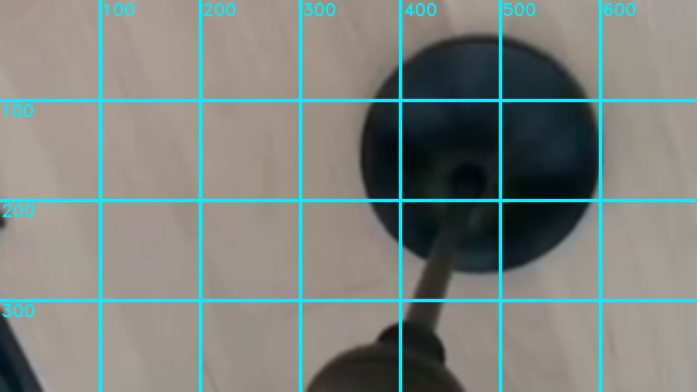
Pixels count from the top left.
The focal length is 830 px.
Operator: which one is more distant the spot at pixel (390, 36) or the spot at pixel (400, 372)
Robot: Between the spot at pixel (400, 372) and the spot at pixel (390, 36), the one that lies farther from the camera is the spot at pixel (390, 36).
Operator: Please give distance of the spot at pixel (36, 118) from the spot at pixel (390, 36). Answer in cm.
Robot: From the spot at pixel (36, 118) to the spot at pixel (390, 36) it is 12.6 cm.
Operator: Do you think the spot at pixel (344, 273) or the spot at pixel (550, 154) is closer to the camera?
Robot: Of the spot at pixel (344, 273) and the spot at pixel (550, 154), nearest the camera position is the spot at pixel (550, 154).
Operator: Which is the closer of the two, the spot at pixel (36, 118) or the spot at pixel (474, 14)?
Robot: From the camera's viewpoint, the closer of the spot at pixel (36, 118) and the spot at pixel (474, 14) is the spot at pixel (474, 14).
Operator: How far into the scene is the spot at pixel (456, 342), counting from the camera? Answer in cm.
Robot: The distance from the camera to the spot at pixel (456, 342) is 26.7 cm.
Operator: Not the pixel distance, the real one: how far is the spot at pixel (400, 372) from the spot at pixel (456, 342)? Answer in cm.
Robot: The vector from the spot at pixel (400, 372) to the spot at pixel (456, 342) has a length of 17.2 cm.
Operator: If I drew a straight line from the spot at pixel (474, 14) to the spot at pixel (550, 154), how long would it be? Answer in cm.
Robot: The Euclidean distance from the spot at pixel (474, 14) to the spot at pixel (550, 154) measures 4.7 cm.
